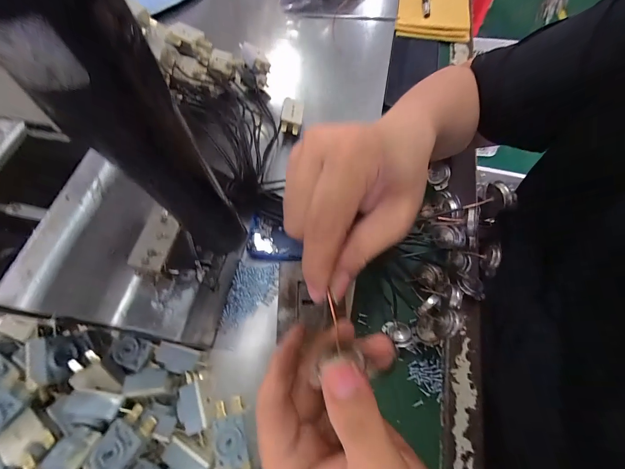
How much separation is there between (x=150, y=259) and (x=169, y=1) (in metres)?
0.519

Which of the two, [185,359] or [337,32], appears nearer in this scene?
[185,359]

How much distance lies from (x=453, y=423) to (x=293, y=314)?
185 millimetres

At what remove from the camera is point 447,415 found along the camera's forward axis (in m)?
0.271

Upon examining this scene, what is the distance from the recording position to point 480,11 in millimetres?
1262

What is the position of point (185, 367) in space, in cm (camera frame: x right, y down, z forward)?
(-11.1, 11.7, 24.8)

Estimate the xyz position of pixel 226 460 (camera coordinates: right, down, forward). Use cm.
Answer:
(-6.9, 17.9, 22.4)

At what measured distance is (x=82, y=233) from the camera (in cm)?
17.6

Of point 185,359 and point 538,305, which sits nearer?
point 185,359

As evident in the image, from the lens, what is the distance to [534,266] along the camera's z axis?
28.7 cm

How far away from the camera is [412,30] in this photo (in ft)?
1.620

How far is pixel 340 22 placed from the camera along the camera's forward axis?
19.53 inches

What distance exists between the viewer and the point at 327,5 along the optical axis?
507 millimetres

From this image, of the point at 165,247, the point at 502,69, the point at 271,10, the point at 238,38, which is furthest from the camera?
the point at 238,38

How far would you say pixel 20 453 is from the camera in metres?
0.202

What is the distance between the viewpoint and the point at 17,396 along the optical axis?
21.8 cm

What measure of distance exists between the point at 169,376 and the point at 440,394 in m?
0.255

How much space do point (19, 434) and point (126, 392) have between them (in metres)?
0.070

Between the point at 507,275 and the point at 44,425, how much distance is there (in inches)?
17.06

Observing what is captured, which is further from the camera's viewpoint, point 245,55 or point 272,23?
point 272,23

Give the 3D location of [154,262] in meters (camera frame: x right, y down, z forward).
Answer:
(-0.115, 0.020, 0.205)

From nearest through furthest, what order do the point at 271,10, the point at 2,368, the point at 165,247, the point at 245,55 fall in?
the point at 165,247
the point at 2,368
the point at 245,55
the point at 271,10

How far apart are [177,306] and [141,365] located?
0.298 feet
